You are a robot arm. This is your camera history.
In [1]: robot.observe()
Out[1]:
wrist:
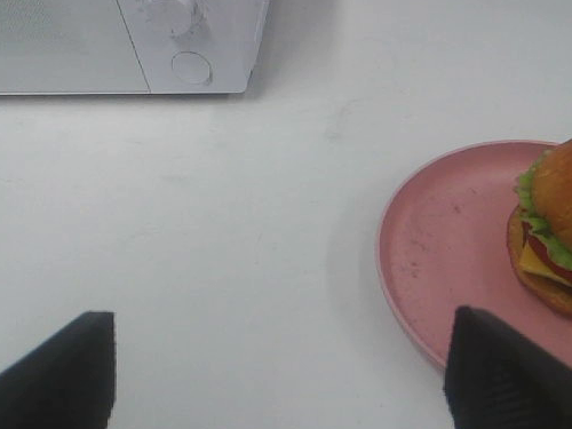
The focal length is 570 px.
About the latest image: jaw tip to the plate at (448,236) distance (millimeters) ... 320
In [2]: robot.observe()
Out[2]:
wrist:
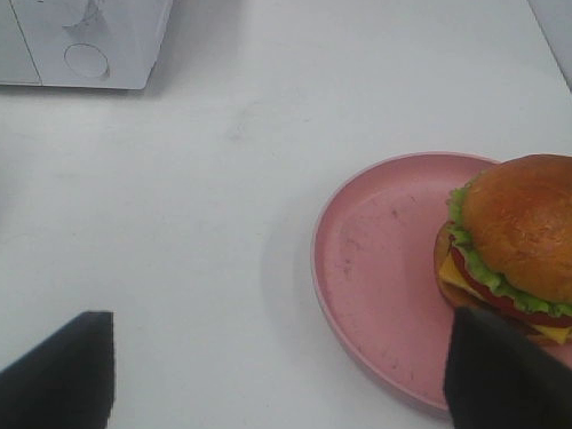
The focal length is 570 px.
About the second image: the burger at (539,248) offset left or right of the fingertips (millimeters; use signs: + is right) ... 141
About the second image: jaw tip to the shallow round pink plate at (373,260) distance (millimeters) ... 294
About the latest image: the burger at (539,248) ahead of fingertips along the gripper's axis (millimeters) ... 174
